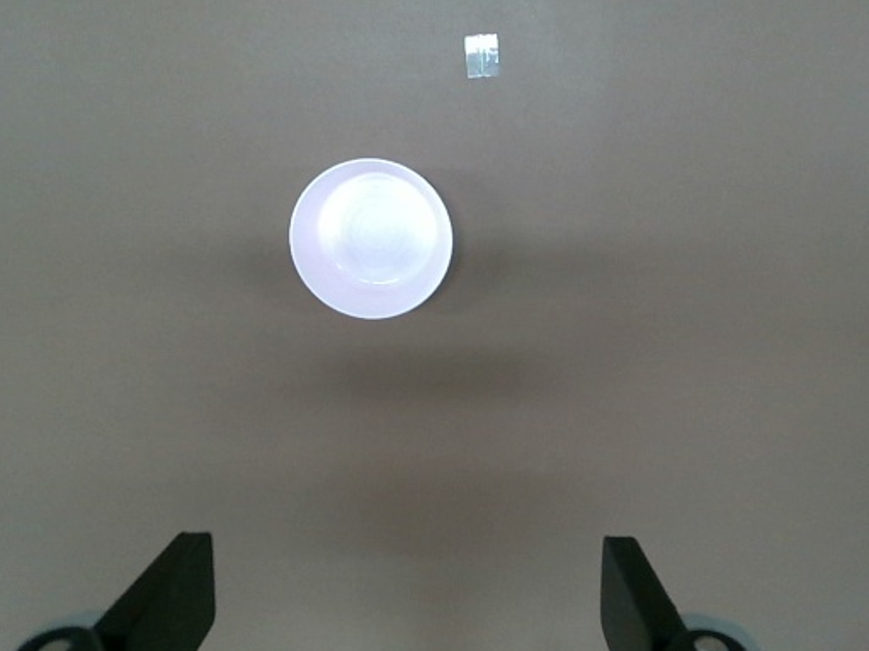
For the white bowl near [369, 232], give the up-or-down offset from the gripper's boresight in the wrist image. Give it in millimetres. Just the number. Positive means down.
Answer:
-84
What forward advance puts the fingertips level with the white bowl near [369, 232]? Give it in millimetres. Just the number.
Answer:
363
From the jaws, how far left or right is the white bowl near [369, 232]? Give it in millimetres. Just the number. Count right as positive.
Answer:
-55
